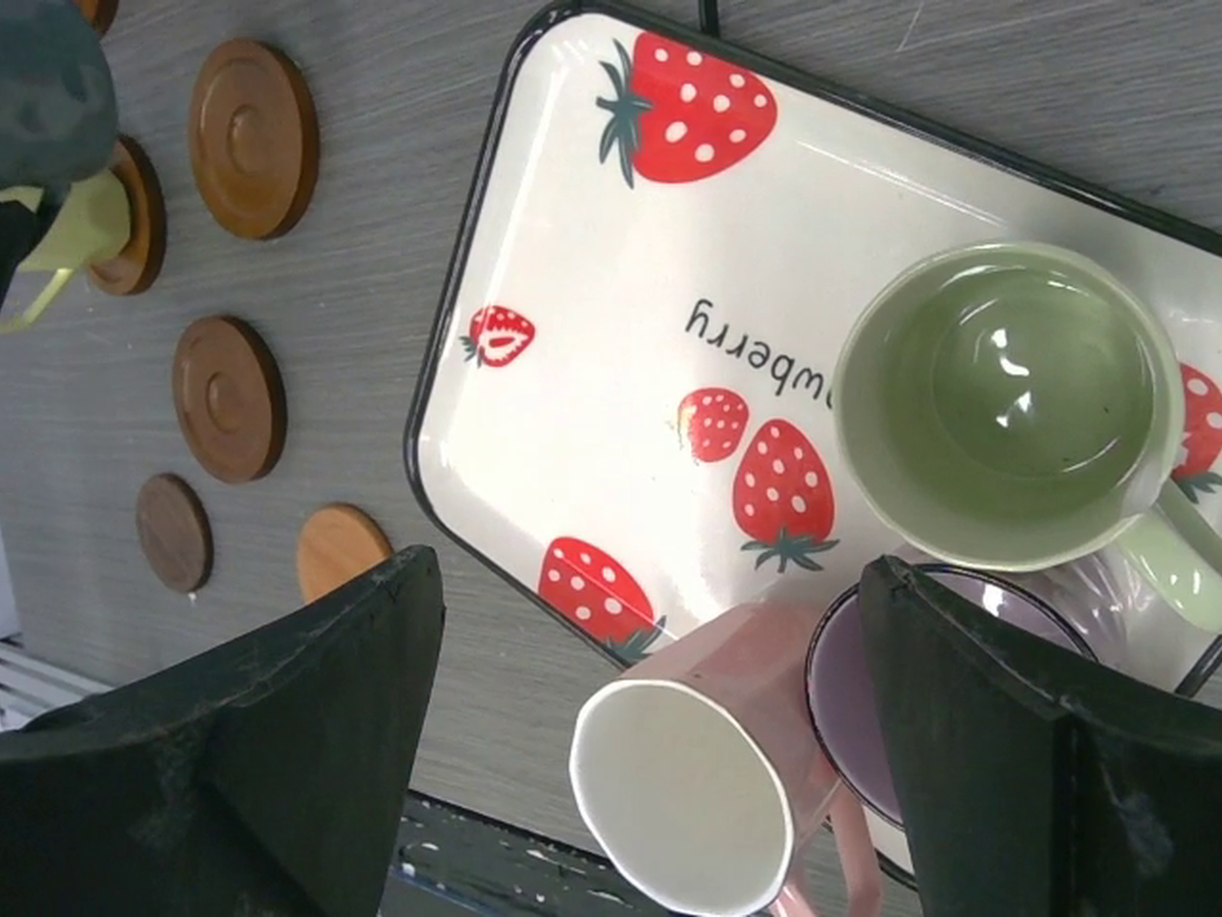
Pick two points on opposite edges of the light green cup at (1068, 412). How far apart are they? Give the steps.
True span ≈ 7.8 cm
Edge pixels: (1026, 570), (1106, 271)
Span in the image = √((1106 − 1026)² + (570 − 271)²) = 310 px
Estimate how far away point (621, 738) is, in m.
0.279
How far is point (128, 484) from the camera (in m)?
0.639
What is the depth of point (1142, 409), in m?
0.256
